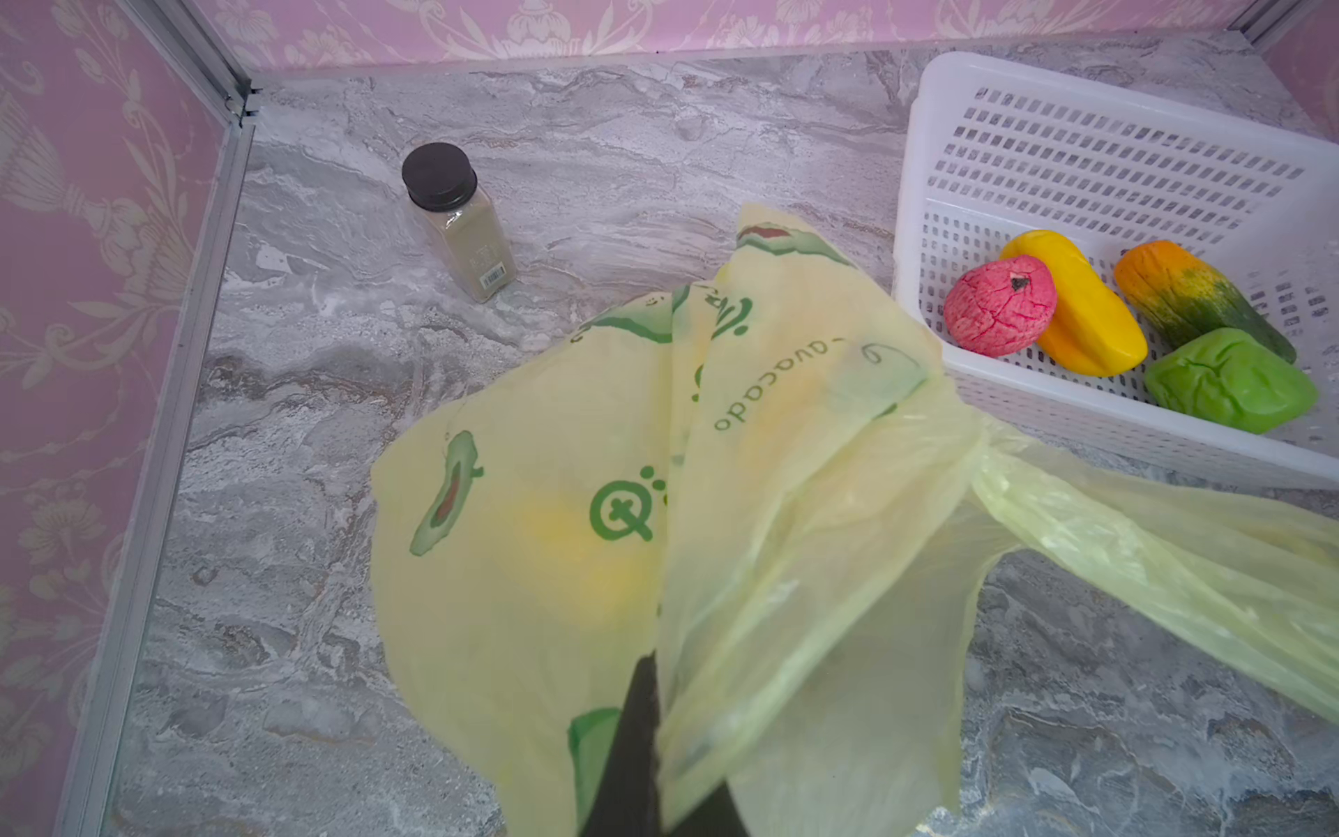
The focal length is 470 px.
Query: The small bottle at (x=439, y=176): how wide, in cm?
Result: 4.4 cm.
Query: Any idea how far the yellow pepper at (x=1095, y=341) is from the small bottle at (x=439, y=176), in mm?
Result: 478 mm.
